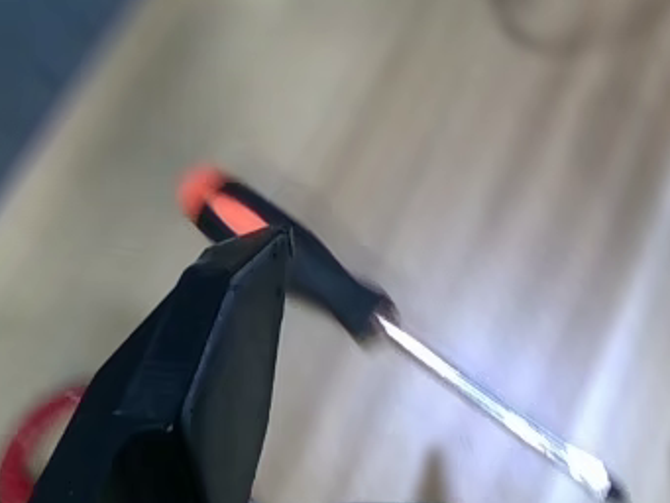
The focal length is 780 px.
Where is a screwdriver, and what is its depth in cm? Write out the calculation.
Position in the image: (219, 203)
Edges: (183, 182), (618, 480)
Size in the image = √((618 - 183)² + (480 - 182)²) = 527 px
Real size ≈ 17.7 cm
Depth = focal length · real size / size in the image = 780 · 17.7 / 527 = 26.2 cm
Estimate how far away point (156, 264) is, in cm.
29.0
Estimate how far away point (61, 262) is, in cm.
29.5
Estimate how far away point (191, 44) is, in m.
0.325
